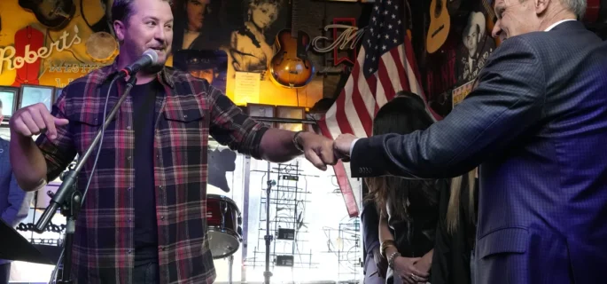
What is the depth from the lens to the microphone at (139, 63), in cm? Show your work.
Edges: (122, 71), (157, 53)
True size parallel to the image plane ≈ 12.9 cm
Size in pixels = √((157 − 122)² + (71 − 53)²) = 39 px
Focal length ≈ 530 px
Distance = focal length × true size ÷ size in pixels = 530 × 12.9 ÷ 39 = 175.3 cm
